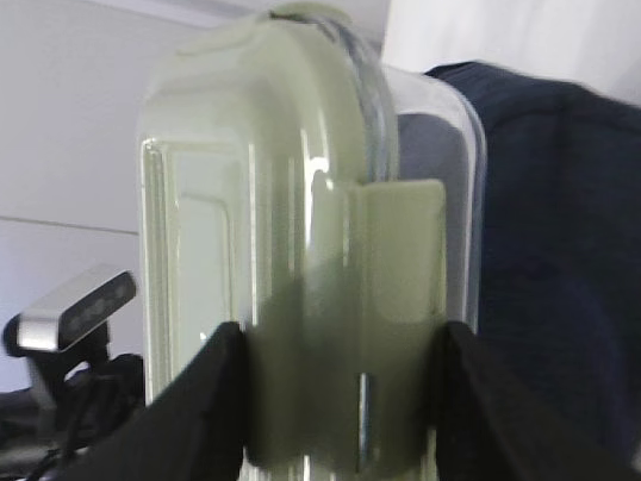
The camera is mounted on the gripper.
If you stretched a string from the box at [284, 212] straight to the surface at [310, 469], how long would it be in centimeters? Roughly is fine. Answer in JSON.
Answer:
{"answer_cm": 5}
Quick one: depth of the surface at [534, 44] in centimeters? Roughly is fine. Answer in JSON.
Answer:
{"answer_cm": 47}
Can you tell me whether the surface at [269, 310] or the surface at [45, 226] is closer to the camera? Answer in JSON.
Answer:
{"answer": "surface at [269, 310]"}
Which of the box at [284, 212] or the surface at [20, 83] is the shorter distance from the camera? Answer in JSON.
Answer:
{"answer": "box at [284, 212]"}
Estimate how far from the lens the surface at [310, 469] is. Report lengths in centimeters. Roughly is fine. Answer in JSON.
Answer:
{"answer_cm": 10}
